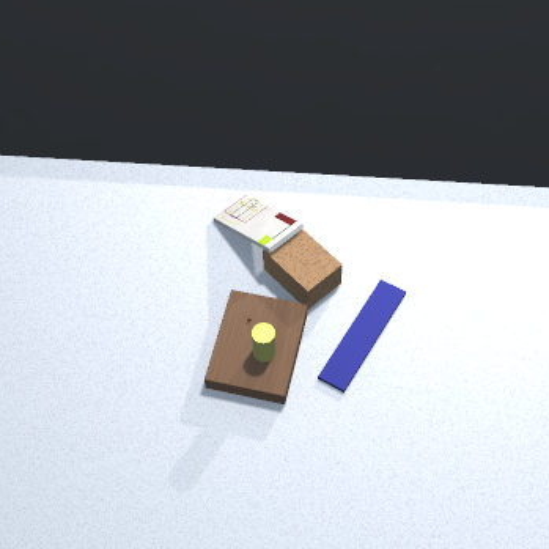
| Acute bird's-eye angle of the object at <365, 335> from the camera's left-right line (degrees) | 59 |
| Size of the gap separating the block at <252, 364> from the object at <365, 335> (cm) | 2.8 |
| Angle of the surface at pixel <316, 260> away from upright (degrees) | 90 |
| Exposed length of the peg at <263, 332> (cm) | 4.3 |
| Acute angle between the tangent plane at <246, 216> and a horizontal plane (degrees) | 25 |
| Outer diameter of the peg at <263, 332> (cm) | 2.5 |
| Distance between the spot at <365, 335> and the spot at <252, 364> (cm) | 13.4 |
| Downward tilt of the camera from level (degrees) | 58 |
